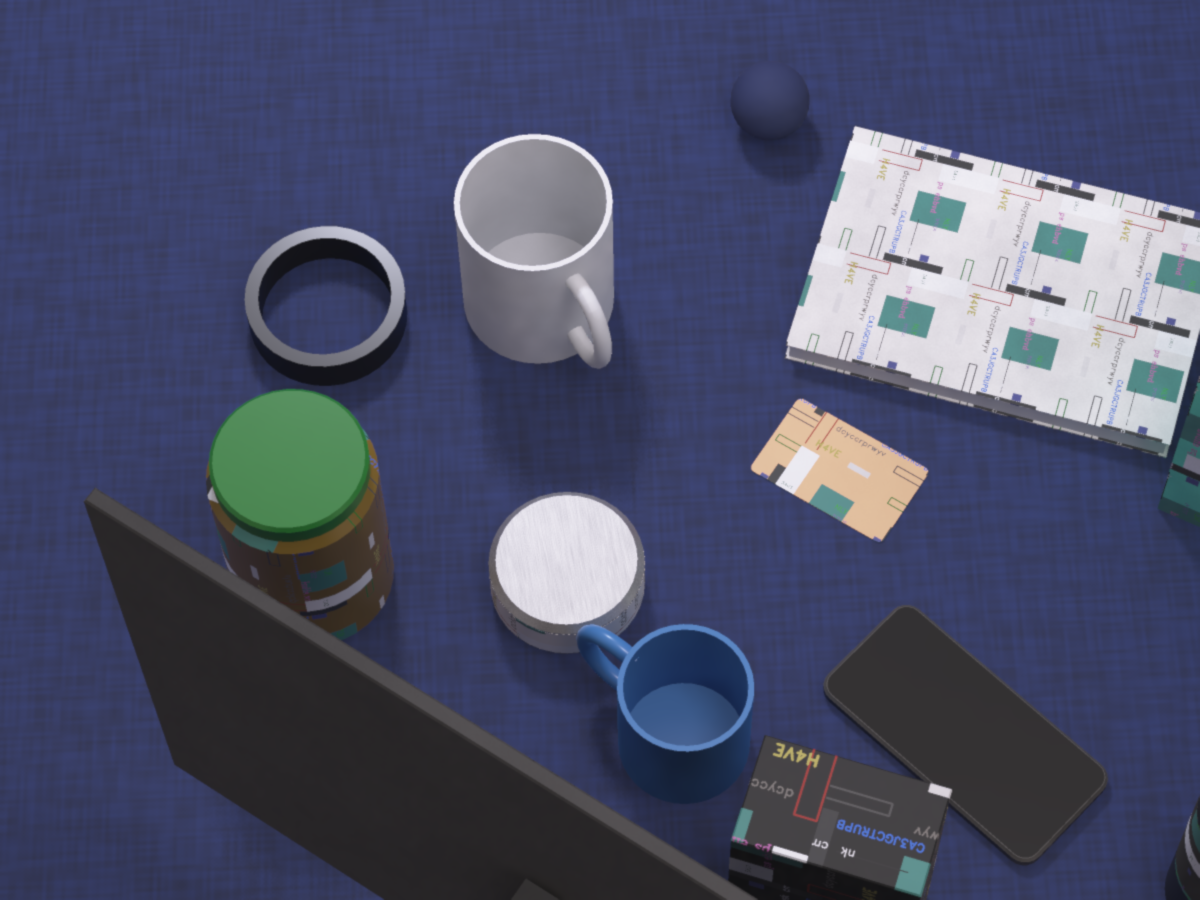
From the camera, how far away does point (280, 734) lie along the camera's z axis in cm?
154.0

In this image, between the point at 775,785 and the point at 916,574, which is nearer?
the point at 775,785

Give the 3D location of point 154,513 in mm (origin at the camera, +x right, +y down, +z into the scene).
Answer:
(-249, 36, 1876)

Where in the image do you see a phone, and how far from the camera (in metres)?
(965, 734), 1.803 metres

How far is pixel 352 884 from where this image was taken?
70.00 inches

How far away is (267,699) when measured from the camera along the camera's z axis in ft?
4.940

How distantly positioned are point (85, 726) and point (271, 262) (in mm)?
291

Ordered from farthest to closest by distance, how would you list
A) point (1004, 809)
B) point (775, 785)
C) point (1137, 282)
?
point (1137, 282) > point (1004, 809) > point (775, 785)

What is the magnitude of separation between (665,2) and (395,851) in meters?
0.650

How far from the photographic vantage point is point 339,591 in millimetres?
1780

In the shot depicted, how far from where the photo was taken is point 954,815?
1791 millimetres

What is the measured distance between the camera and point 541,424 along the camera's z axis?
6.229 feet

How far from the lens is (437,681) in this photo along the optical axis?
1.829 meters

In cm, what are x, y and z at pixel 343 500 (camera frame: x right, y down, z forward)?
(-13.1, 2.6, 171.6)

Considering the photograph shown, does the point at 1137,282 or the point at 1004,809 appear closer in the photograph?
the point at 1004,809

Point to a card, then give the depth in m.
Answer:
[839,470], 1.883 m

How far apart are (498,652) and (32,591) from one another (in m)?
0.261

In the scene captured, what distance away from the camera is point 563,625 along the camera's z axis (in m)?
1.806

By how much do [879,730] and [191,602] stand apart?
487 mm
